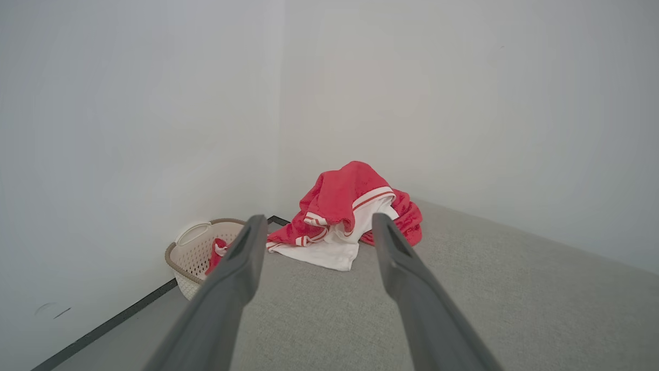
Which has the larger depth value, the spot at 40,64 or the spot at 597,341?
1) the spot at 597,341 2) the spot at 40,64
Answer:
2) the spot at 40,64
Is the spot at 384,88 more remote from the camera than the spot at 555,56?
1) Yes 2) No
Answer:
1) Yes
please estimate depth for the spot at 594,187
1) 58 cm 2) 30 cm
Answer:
1) 58 cm
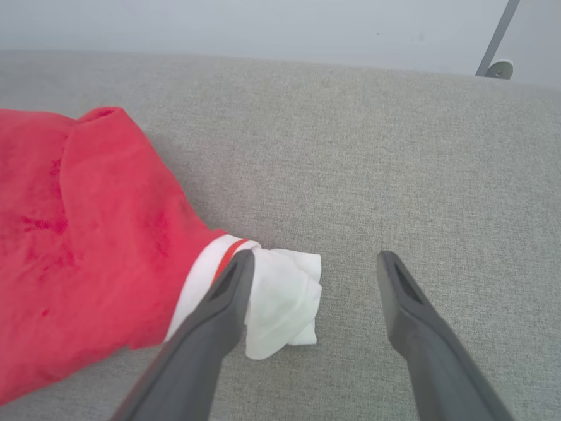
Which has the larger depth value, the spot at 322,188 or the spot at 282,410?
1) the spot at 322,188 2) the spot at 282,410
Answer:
1) the spot at 322,188
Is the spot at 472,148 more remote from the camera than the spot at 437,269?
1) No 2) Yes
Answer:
2) Yes
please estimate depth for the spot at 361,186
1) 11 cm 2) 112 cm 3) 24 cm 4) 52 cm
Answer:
3) 24 cm
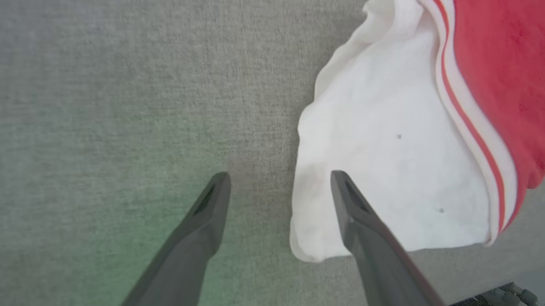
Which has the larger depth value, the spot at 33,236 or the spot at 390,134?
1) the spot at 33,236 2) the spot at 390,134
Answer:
2) the spot at 390,134
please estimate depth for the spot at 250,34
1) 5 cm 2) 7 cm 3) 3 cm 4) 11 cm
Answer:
4) 11 cm
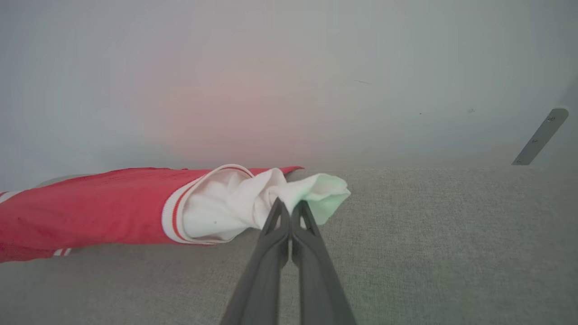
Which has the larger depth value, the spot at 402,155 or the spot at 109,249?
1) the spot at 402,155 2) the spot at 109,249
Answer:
1) the spot at 402,155
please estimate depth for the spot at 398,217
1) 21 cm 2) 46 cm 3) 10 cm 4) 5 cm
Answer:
1) 21 cm
